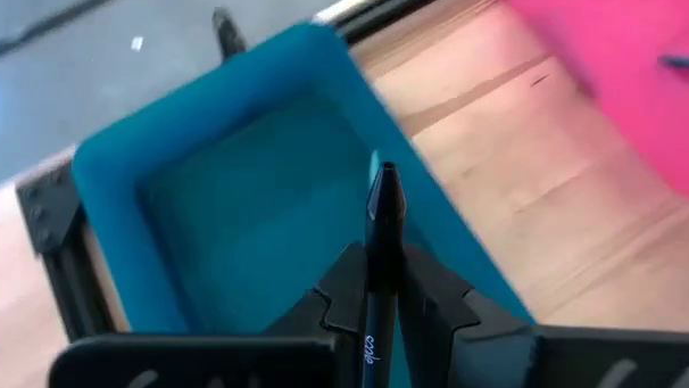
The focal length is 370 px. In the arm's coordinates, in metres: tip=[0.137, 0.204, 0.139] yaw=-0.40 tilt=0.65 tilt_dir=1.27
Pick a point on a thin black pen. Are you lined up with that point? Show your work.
Thin black pen: pixel (379, 262)
Going straight down, the gripper lands at: (384, 261)
Offset right in the image ≈ -0.001 m
Offset up in the image ≈ -0.003 m
Image right, in the arm's axes = (cos(yaw), sin(yaw)) = (cos(-0.40), sin(-0.40)) = (0.921, -0.389)
Image up, in the arm's axes = (-sin(yaw), cos(yaw)) = (0.389, 0.921)
Move = offset right × image right + offset up × image up = -0.001 × (0.921, -0.389) + (-0.003) × (0.389, 0.921) = (-0.002, -0.002) m
Target = tip + move = (0.137, 0.204) + (-0.002, -0.002) = (0.135, 0.202) m
Length of the move = √((-0.002)² + (-0.002)²) = 0.003 m
Lined up (within 0.02 m)? 0.003 < 0.02, so yes
